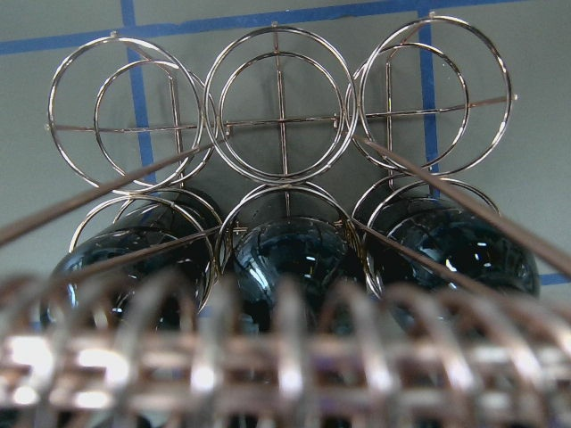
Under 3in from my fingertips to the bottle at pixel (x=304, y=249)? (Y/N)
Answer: Y
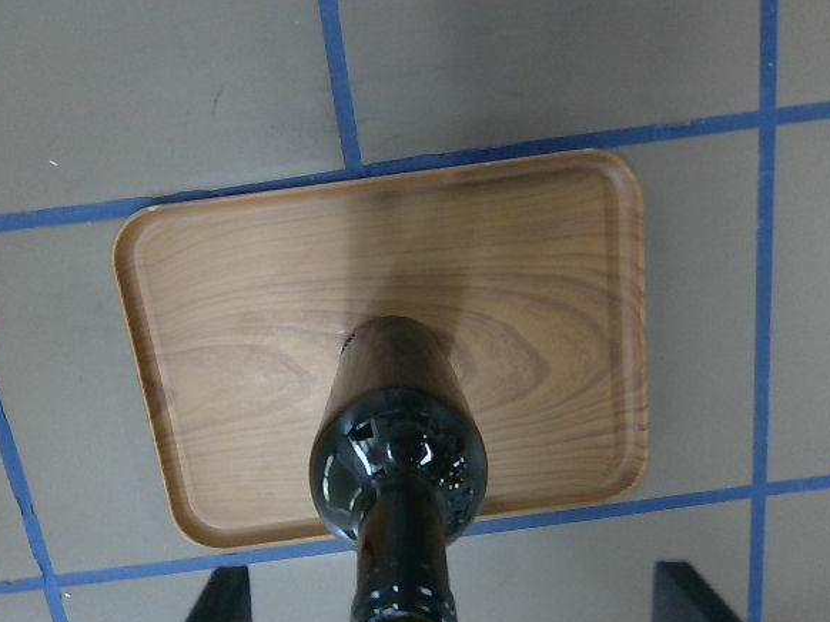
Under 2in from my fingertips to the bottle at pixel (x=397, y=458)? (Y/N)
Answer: N
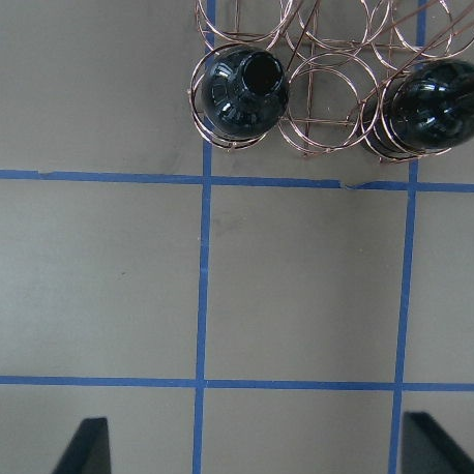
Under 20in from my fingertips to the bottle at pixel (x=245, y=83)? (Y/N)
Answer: Y
